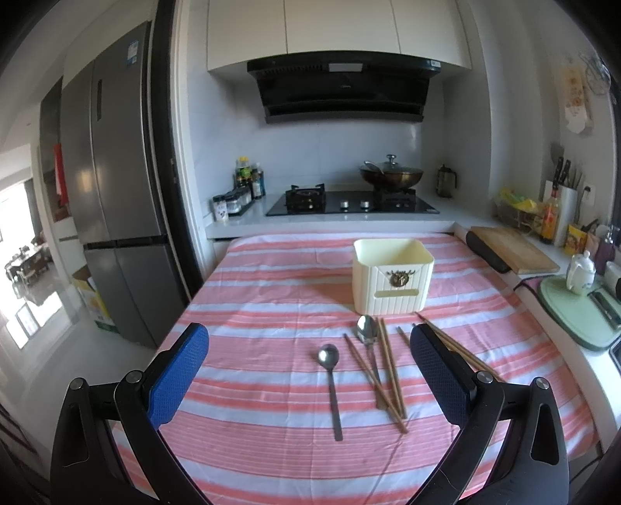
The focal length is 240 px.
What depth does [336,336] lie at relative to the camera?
1.450 ft

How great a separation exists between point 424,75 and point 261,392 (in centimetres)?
136.5

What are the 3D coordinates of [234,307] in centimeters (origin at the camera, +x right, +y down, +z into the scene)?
(-17.3, 11.9, 53.8)

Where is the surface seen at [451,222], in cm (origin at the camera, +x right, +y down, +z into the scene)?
(56.9, -13.7, 82.2)

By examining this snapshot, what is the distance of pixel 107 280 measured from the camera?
1.071 m

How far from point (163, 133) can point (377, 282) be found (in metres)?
0.876

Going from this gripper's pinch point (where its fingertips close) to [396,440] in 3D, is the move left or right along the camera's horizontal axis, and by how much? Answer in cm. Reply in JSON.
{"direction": "right", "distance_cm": 12.0}

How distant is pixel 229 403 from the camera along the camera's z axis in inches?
12.38

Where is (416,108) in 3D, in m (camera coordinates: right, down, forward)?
(0.587, -0.805, 1.025)

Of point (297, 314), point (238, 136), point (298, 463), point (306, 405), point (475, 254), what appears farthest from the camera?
point (238, 136)

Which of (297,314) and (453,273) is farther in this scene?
(453,273)

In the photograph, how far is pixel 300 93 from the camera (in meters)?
1.002

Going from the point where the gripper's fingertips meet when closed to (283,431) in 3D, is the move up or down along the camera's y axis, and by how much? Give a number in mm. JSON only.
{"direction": "down", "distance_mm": 211}

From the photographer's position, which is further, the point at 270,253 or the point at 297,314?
the point at 270,253

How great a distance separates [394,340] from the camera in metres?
0.418

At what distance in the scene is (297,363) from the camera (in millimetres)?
390

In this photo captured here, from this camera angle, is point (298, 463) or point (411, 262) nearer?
point (298, 463)

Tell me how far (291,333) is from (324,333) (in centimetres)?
6.5

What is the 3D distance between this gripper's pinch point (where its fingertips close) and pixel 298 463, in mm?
252

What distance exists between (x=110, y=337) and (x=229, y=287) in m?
1.630

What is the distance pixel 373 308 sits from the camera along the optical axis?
475 mm

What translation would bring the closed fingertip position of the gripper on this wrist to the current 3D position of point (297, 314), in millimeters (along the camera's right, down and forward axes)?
(-23, 88, 380)

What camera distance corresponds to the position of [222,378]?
1.182 ft

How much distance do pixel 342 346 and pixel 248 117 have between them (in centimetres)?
132.7

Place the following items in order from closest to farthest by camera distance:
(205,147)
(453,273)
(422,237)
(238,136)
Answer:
(453,273), (422,237), (205,147), (238,136)

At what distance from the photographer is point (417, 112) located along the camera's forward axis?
1041mm

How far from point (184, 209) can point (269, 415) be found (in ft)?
2.598
